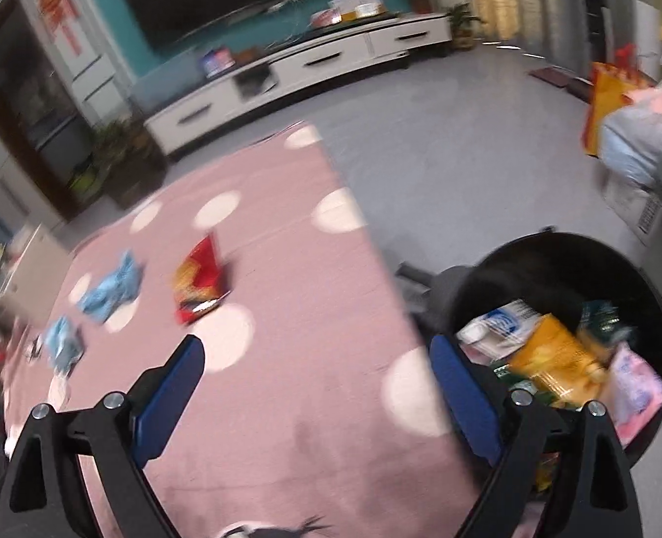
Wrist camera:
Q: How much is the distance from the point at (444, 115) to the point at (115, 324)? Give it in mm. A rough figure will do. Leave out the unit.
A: 1388
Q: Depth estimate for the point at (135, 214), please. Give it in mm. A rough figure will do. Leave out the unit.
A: 496
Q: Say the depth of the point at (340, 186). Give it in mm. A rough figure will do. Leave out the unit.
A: 351
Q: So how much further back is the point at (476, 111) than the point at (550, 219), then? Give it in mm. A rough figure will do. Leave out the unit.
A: 420
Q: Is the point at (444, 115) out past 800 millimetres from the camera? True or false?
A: True.
